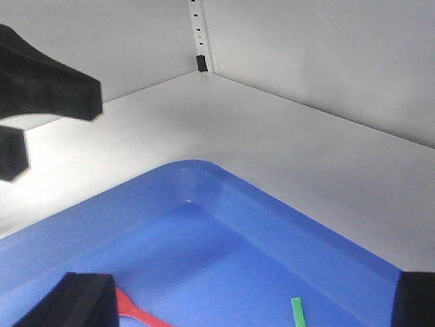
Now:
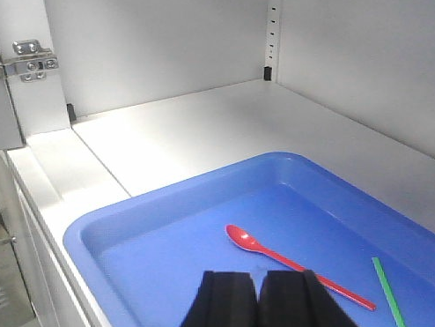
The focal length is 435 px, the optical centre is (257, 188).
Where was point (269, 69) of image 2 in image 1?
[202, 58]
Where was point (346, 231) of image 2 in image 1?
[264, 261]
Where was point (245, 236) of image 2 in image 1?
hidden
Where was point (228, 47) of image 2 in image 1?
[144, 39]
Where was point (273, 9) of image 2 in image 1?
out of view
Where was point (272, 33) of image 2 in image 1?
[196, 15]
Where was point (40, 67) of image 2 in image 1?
out of view
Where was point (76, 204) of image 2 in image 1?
out of view
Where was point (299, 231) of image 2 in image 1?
[198, 271]
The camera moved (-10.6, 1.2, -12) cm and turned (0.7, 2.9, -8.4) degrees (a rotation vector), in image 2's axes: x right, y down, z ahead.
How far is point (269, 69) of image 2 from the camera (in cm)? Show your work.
Same point in image 1: (202, 58)
Lens distortion: small
Corrected for the turn = (202, 58) rotated by (-0.7, -2.9, 8.4) degrees = (199, 55)
Parallax in x = 199 - 269 = -70 px
Pixels from centre = 199 - 257 = -58 px
Depth = (focal length × move right - pixels from centre × move ahead) / parallax = (435 × (-10.6) - (-58) × (-12)) / (-70) = (-4611 - 696) / (-70) = -5307 / (-70) = 75.8 cm
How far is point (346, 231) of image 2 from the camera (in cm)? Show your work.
Same point in image 1: (264, 261)
Lens distortion: small
Corrected for the turn = (264, 261) rotated by (-0.7, -2.9, 8.4) degrees = (231, 265)
Parallax in x = 231 - 346 = -115 px
Pixels from centre = 231 - 257 = -26 px
Depth = (focal length × move right - pixels from centre × move ahead) / parallax = (435 × (-10.6) - (-26) × (-12)) / (-115) = (-4611 - 312) / (-115) = -4923 / (-115) = 42.8 cm
